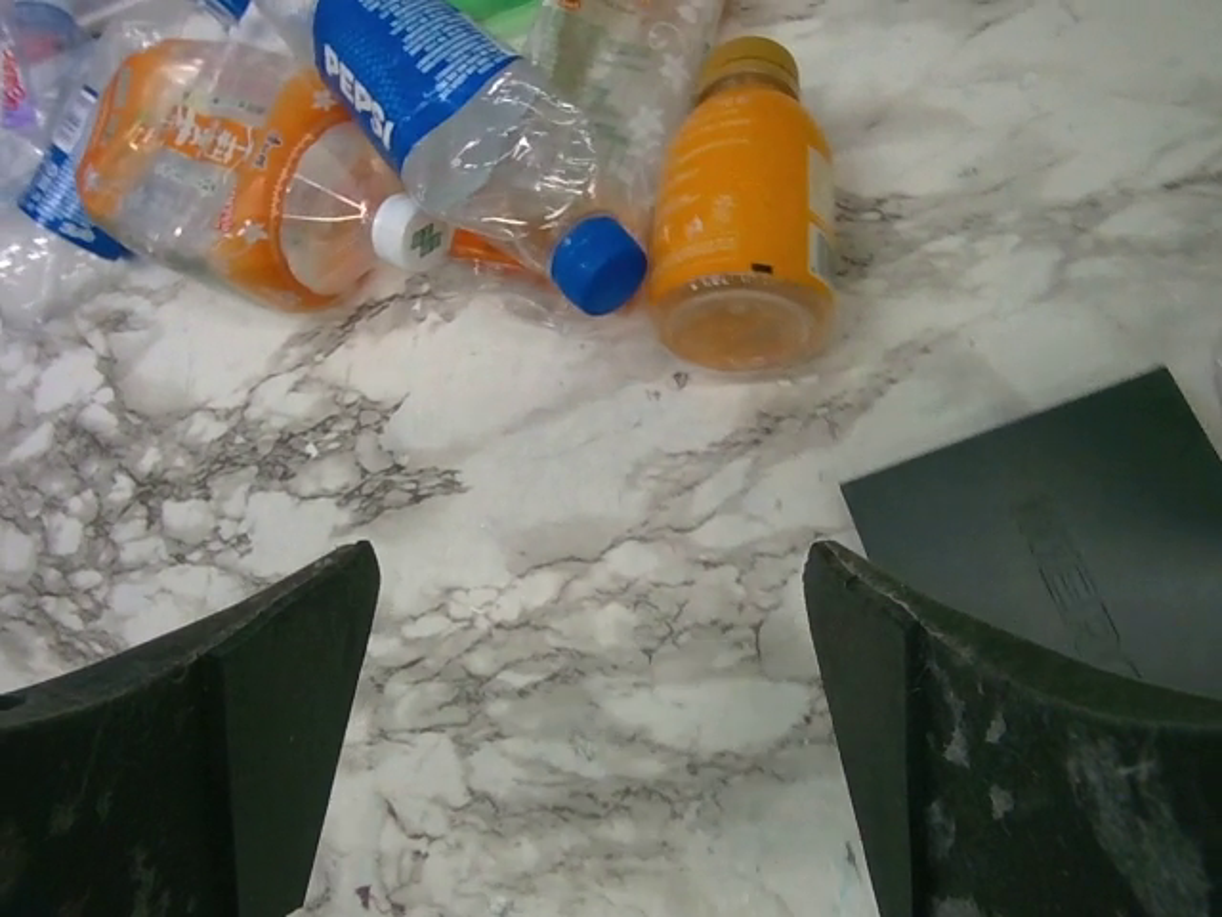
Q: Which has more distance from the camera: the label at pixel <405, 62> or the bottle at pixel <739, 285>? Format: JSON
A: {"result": "label"}
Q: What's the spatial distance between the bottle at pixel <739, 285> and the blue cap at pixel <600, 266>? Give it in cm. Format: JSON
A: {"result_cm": 4.7}
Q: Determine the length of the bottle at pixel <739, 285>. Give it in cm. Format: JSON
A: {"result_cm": 12.4}
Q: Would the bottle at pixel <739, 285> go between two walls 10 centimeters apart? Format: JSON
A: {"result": true}
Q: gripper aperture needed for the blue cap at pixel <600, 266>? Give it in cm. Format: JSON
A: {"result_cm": 3.1}
